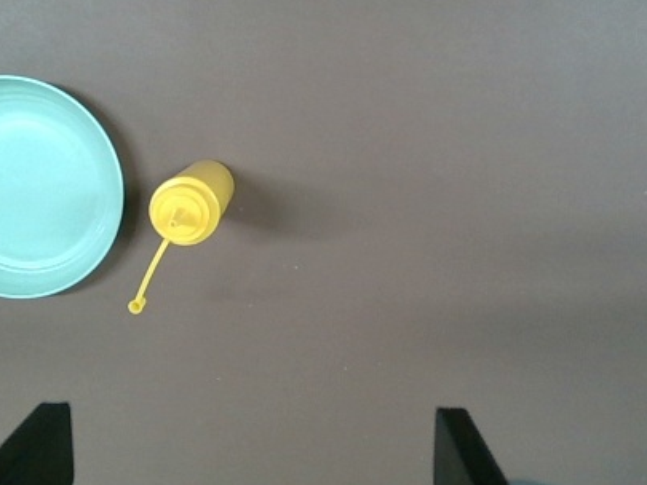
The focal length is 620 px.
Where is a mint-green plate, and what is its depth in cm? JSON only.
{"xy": [13, 185], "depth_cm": 56.0}
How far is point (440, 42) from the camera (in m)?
0.532
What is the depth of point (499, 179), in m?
0.550
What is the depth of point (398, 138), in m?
0.546
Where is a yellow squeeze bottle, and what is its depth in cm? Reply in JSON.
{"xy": [190, 201], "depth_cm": 40.7}
